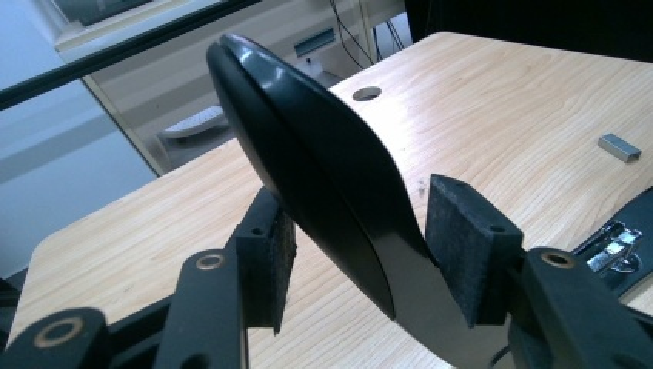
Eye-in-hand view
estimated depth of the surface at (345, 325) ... 27.3 cm
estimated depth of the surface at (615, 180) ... 30.5 cm
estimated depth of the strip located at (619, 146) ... 32.0 cm
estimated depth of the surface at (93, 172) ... 130.1 cm
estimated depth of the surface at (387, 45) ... 181.7 cm
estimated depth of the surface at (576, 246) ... 26.8 cm
